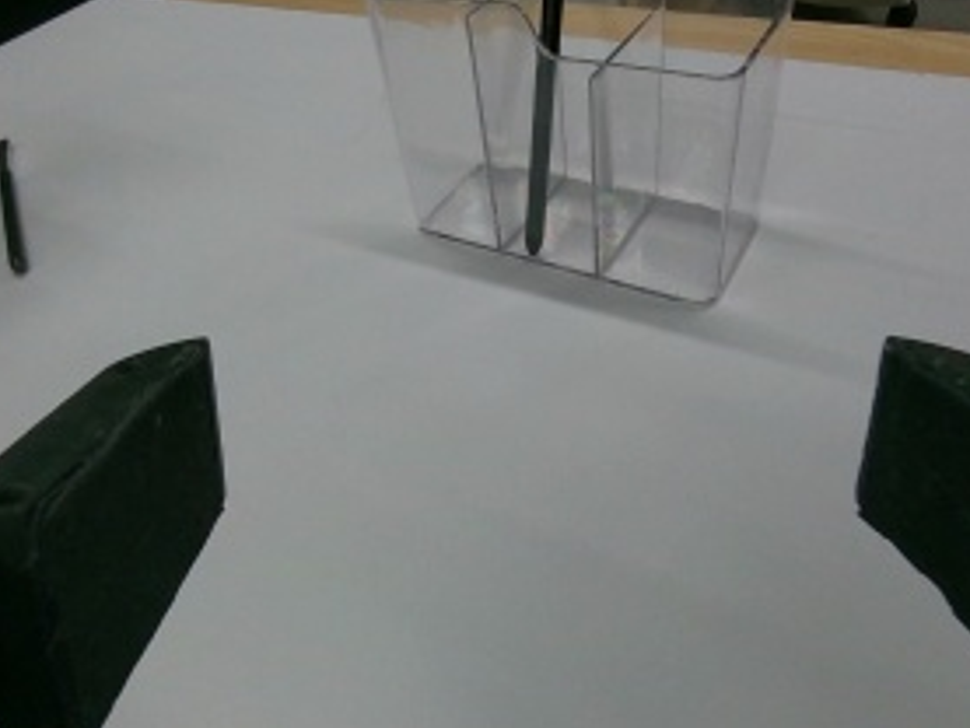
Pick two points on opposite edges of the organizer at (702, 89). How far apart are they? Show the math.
Actual span ~ 12.8 cm
Edge pixels: (395, 107), (769, 125)
Span in pixels = sqrt((769 - 395)**2 + (125 - 107)**2) = 374 px
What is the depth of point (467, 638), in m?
0.191
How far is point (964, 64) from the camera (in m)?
0.395
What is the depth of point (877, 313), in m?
0.251
